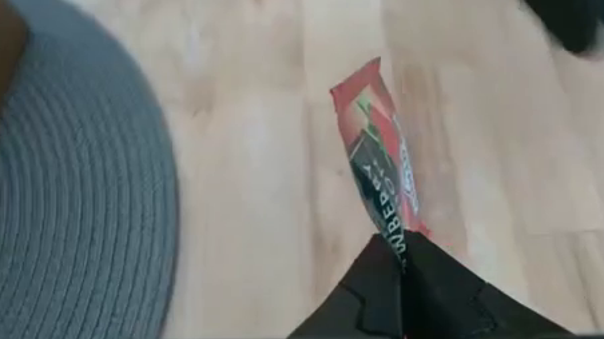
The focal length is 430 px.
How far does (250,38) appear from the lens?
0.812ft

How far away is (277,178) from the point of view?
210 millimetres

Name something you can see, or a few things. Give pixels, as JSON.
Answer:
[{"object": "red tea sachet", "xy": [376, 150]}]

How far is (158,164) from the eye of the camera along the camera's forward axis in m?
0.22

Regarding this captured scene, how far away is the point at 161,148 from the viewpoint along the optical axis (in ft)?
0.72

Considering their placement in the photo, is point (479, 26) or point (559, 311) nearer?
point (559, 311)

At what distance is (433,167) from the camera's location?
0.675ft

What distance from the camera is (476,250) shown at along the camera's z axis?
0.615ft

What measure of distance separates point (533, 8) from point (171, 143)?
17.0 cm

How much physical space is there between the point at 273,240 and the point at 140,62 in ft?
0.41

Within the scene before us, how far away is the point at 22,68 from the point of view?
24.7 centimetres

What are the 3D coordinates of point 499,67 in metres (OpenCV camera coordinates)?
(0.109, -0.057, 0.228)

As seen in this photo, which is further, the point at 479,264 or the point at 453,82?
the point at 453,82

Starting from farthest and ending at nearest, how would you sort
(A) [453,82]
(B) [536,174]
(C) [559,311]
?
1. (A) [453,82]
2. (B) [536,174]
3. (C) [559,311]

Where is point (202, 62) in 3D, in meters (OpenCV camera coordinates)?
(-0.053, -0.058, 0.242)

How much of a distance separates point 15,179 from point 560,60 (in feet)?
0.94

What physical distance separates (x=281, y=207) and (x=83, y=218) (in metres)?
0.09

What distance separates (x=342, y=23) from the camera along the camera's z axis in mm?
248
